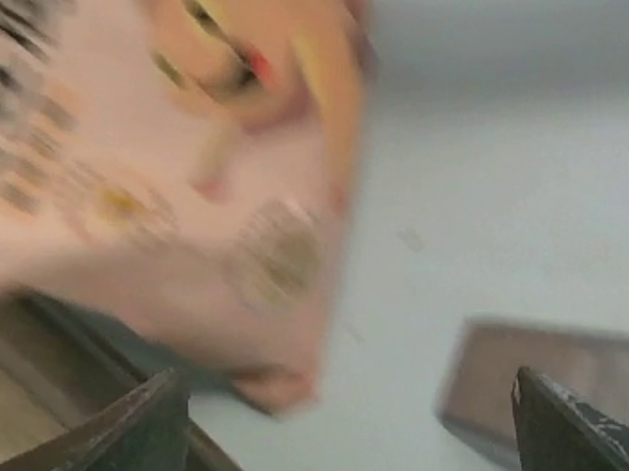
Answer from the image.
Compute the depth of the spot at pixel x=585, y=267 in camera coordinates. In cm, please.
That's 32.5 cm.
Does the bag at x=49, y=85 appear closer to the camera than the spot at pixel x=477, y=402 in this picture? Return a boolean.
True
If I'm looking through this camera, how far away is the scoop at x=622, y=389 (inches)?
Maybe 10.6 in.
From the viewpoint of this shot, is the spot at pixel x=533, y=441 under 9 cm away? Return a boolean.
False
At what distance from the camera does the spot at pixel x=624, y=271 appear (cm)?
Roughly 31.8 cm.
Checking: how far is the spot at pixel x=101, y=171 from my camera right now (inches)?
Approximately 10.4 in.
